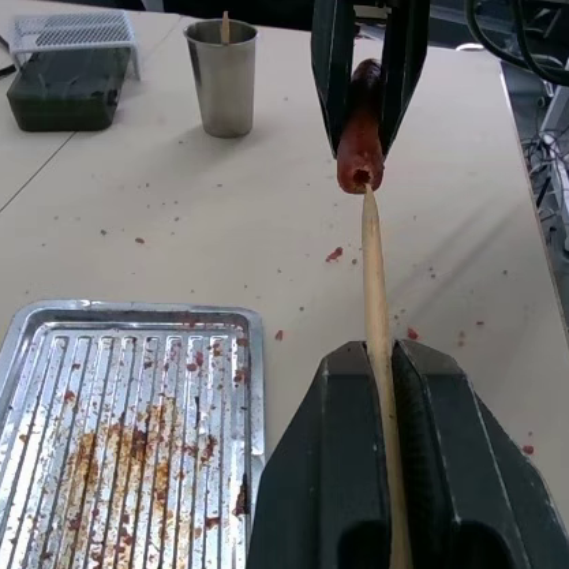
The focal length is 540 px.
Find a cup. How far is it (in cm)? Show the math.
Location: (221, 78)
Opposite edges: (195, 82), (254, 73)
Apparent span = sqrt((254 - 195)^2 + (82 - 73)^2) = 60 px
True span ≈ 5.0 cm
Depth = focal length * true span / apparent span = 540 * 5.0 / 60 = 45.0 cm
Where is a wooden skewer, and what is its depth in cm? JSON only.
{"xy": [375, 298], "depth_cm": 11.1}
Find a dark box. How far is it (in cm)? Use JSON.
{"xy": [70, 86], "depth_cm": 47.2}
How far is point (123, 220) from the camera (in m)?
0.392
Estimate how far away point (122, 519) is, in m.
0.240
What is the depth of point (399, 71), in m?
0.158
